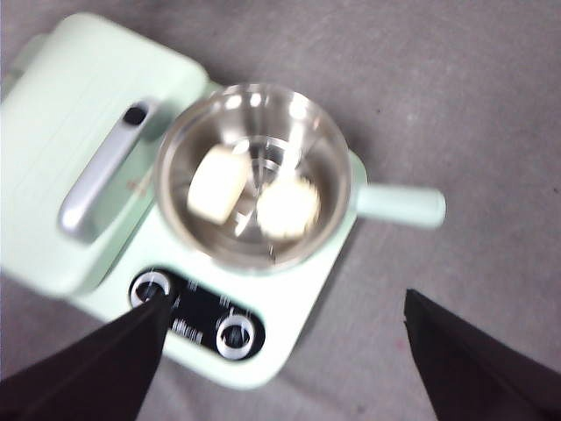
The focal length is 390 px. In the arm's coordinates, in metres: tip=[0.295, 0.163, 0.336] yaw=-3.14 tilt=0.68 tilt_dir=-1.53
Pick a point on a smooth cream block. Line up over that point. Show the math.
Smooth cream block: pixel (216, 182)
Spot straight below the gripper: (293, 325)
Offset right in the picture ≈ -0.063 m
Offset up in the picture ≈ 0.106 m
Picture right, in the arm's axes = (cos(yaw), sin(yaw)) = (cos(-3.14), sin(-3.14)) = (-1.000, -0.002)
Picture up, in the arm's axes = (-sin(yaw), cos(yaw)) = (0.002, -1.000)
Move = offset right × picture right + offset up × picture up = -0.063 × (-1.000, -0.002) + 0.106 × (0.002, -1.000) = (0.063, -0.106) m
Goal = tip + move = (0.295, 0.163) + (0.063, -0.106) = (0.358, 0.057) m
Distance to move = √(0.063² + (-0.106)²) = 0.123 m
Lined up already (within 0.02 m)? 0.123 ≥ 0.02, so no
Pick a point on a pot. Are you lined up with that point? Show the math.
Pot: pixel (252, 176)
Spot straight below the gripper: (293, 325)
Offset right in the picture ≈ -0.037 m
Offset up in the picture ≈ 0.120 m
Picture right, in the arm's axes = (cos(yaw), sin(yaw)) = (cos(-3.14), sin(-3.14)) = (-1.000, -0.002)
Picture up, in the arm's axes = (-sin(yaw), cos(yaw)) = (0.002, -1.000)
Move = offset right × picture right + offset up × picture up = -0.037 × (-1.000, -0.002) + 0.120 × (0.002, -1.000) = (0.037, -0.120) m
Goal = tip + move = (0.295, 0.163) + (0.037, -0.120) = (0.332, 0.043) m
Distance to move = √(0.037² + (-0.120)²) = 0.126 m
Lined up (within 0.02 m)? 0.126 ≥ 0.02, so no
